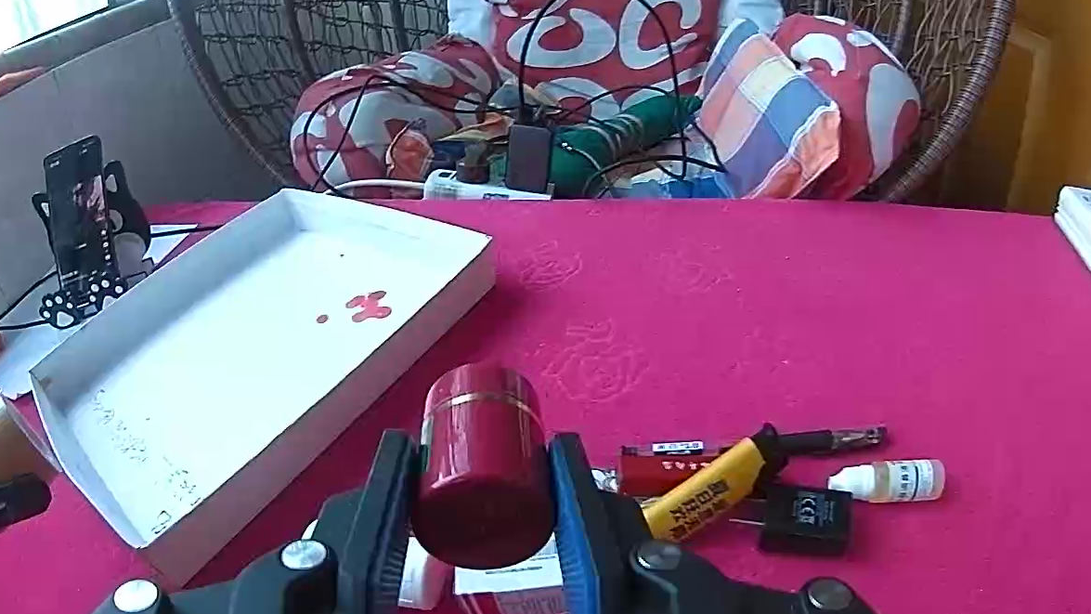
Switching this landscape shot to portrait by rotating it 90 degrees to the left, is the red canister above or below the yellow lighter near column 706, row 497?
[A] above [B] below
Answer: [B] below
Once the image is turned upside down by a half-turn rotation, is the red canister on the left or right of the yellow lighter?
[A] right [B] left
Answer: [A] right
First claim: the yellow lighter is not nearer the camera than the red canister. Second claim: the red canister is not nearer the camera than the yellow lighter. Which is accurate, the first claim or the second claim?
[A] the second claim [B] the first claim
Answer: [B] the first claim
Moving straight at a fixed speed, which of the yellow lighter or the red canister would take the camera more seconds to touch?
[A] the red canister [B] the yellow lighter
Answer: [B] the yellow lighter
